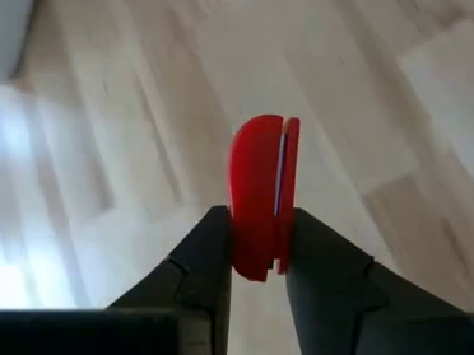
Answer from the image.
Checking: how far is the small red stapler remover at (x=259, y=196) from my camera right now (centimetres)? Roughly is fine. Somewhere near 10 centimetres.
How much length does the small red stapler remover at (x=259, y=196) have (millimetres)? Estimated 40 millimetres.
